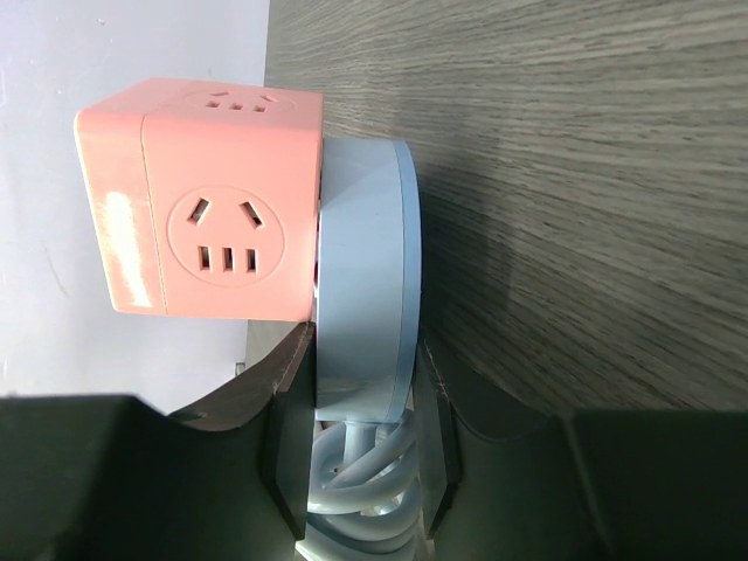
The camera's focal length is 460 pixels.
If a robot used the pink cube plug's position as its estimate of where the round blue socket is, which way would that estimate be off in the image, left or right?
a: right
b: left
b
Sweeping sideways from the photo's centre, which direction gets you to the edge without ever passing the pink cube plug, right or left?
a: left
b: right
b
